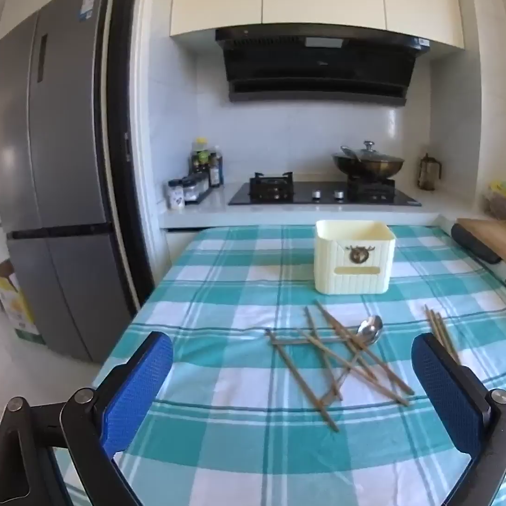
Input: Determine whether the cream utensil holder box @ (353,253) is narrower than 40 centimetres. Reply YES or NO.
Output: YES.
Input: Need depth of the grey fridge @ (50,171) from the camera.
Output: From the lens, the grey fridge @ (50,171) is about 80.0 centimetres away.
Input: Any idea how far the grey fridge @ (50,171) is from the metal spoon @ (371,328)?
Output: The Euclidean distance from the grey fridge @ (50,171) to the metal spoon @ (371,328) measures 122.6 centimetres.
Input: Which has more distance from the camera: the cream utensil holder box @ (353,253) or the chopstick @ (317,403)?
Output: Of the chopstick @ (317,403) and the cream utensil holder box @ (353,253), the camera is farther from the cream utensil holder box.
